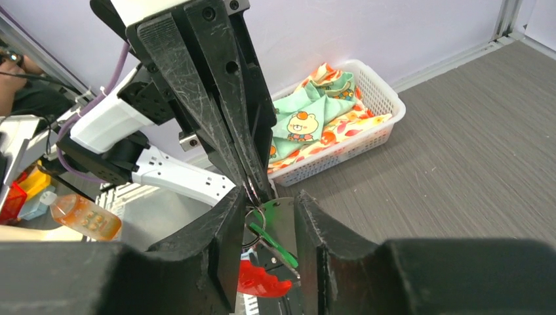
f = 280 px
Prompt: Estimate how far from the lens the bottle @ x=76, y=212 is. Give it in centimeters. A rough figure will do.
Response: 69 centimeters.

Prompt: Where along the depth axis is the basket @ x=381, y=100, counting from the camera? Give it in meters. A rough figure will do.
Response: 0.65 meters.

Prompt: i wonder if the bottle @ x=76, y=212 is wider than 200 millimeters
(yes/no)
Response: No.

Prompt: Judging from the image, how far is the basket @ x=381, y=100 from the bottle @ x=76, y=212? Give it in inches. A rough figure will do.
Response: 31 inches.

